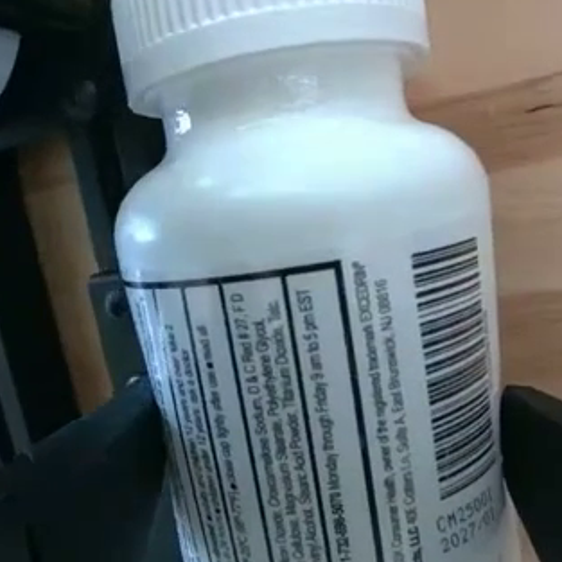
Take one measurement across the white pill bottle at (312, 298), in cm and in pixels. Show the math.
Actual size ~ 5.6 cm
Edge pixels: (134, 314), (495, 282)
Apparent size = sqrt((495 - 134)**2 + (314 - 282)**2) = 362 px
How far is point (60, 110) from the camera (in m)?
0.120
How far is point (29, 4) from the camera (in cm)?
10.3
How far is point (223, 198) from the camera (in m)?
0.077
